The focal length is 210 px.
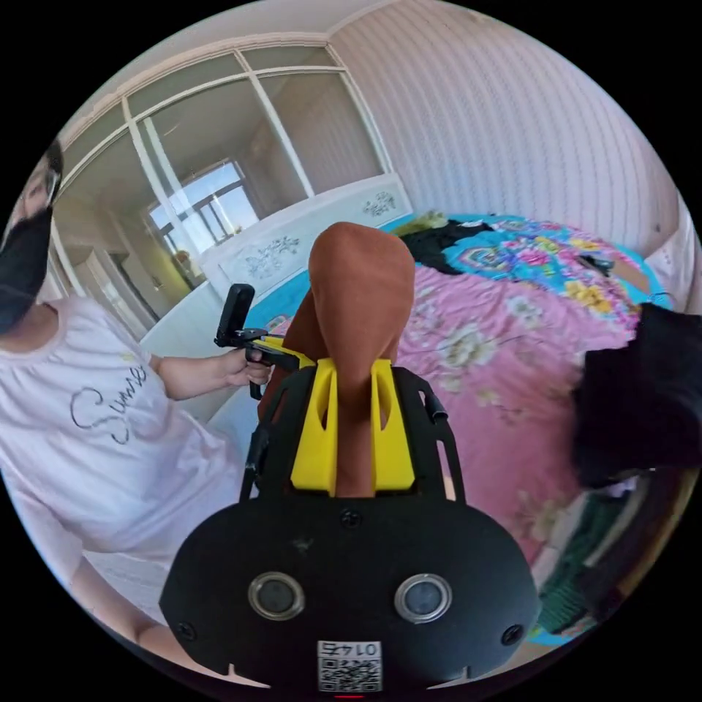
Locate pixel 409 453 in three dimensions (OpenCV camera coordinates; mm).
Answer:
(20, 33, 67)

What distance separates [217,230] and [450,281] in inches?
57.55

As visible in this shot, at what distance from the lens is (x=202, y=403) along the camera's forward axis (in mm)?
1445

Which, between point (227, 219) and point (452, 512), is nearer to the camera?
point (452, 512)

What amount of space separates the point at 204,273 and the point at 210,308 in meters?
0.276

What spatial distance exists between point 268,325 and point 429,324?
81.8 cm

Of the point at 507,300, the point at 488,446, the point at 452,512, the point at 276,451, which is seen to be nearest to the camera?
the point at 452,512

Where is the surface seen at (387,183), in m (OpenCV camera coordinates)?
(0.312, -1.569, 1.424)

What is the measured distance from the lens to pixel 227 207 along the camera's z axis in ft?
3.426

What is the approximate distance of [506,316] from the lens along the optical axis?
1.625 ft

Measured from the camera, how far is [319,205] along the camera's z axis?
1242 mm

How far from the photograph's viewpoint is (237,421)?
58.8 cm

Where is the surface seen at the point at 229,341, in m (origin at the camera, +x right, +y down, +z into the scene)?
(-0.187, -0.026, 0.278)

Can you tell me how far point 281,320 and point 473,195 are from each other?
1715 millimetres

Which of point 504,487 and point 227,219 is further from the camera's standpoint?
point 227,219

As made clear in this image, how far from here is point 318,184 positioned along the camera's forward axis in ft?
4.093

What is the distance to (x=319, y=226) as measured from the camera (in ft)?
4.256

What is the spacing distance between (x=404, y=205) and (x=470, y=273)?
138.3 cm

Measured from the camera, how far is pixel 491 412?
1.181 feet

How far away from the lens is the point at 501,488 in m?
0.261

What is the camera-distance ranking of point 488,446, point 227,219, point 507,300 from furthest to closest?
point 227,219, point 507,300, point 488,446

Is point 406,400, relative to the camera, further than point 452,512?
Yes

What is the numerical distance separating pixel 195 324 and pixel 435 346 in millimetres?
1518
